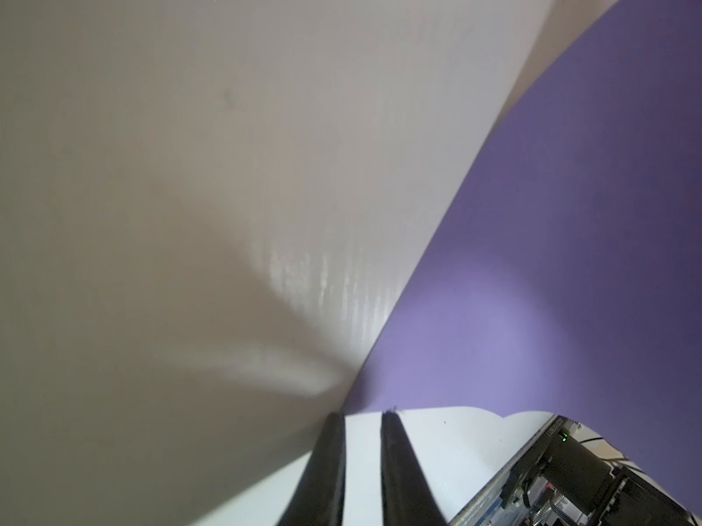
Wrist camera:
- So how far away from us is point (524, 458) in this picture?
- 33.4 cm.
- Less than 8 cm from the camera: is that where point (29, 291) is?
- Yes.
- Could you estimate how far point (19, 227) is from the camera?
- 4.1 cm.
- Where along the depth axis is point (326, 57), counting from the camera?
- 5.0 cm.
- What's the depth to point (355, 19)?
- 5.0 cm.
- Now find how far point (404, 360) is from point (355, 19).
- 9.3 cm.
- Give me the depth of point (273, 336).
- 7.2 cm.
